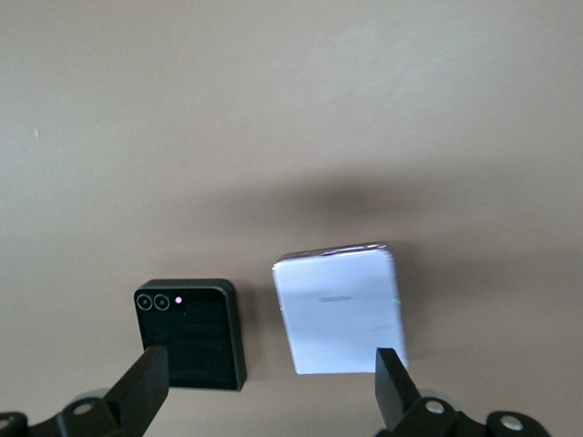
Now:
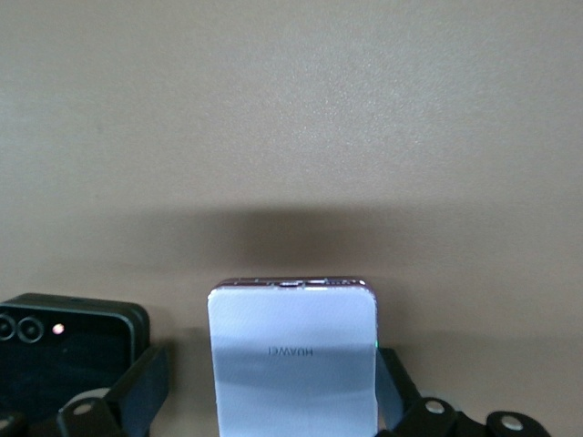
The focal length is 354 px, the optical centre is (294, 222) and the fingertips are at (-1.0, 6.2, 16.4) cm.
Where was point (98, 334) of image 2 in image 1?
[205, 301]
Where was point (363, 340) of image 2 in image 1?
[386, 285]
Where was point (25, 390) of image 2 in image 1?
[164, 341]
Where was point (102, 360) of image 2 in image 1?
[209, 317]
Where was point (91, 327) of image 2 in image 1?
[199, 296]
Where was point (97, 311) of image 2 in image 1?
[200, 286]
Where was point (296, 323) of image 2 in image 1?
[336, 279]
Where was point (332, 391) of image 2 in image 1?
[366, 324]
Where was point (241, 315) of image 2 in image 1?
[297, 278]
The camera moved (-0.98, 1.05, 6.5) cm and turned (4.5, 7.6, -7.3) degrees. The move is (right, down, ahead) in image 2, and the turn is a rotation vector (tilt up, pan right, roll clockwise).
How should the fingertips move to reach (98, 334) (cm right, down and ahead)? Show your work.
Same point in image 1: (205, 301)
Lens distortion: small
Corrected for the turn = (205, 301) rotated by (-4.5, -7.6, 7.3) degrees = (139, 319)
Parallax in x = 139 − 98 = 41 px
Pixels from centre = 139 − 294 = -155 px
Depth = (focal length × move right − pixels from centre × move ahead) ÷ parallax = (354 × (-0.98) − (-155) × 6.5) ÷ 41 = (-346.92 − (-1007.5)) ÷ 41 = 660.58 ÷ 41 = 16.1 cm
Right of the camera = (x − centre x) × depth ÷ focal length = (98 − 294) × 16.1 ÷ 354 = -8.9 cm
Down from the camera = (y − centre y) × depth ÷ focal length = (334 − 222) × 16.1 ÷ 354 = 5.1 cm
From the fingertips = (right, down, depth) − fingertips = (-8.9, 5.1, 16.1) − (-1.0, 6.2, 16.4) = (-7.9, -1.1, -0.3) cm
Between the fingers? no
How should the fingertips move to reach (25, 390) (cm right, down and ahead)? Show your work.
Same point in image 1: (164, 341)
Lens distortion: small
Corrected for the turn = (164, 341) rotated by (-4.5, -7.6, 7.3) degrees = (85, 359)
Parallax in x = 85 − 25 = 60 px
Pixels from centre = 85 − 294 = -209 px
Depth = (focal length × move right − pixels from centre × move ahead) ÷ parallax = (354 × (-0.98) − (-209) × 6.5) ÷ 60 = (-346.92 − (-1358.5)) ÷ 60 = 1011.58 ÷ 60 = 16.9 cm
Right of the camera = (x − centre x) × depth ÷ focal length = (25 − 294) × 16.9 ÷ 354 = -12.8 cm
Down from the camera = (y − centre y) × depth ÷ focal length = (390 − 222) × 16.9 ÷ 354 = 8.0 cm
From the fingertips = (right, down, depth) − fingertips = (-12.8, 8.0, 16.9) − (-1.0, 6.2, 16.4) = (-11.8, 1.8, 0.5) cm
Between the fingers? no
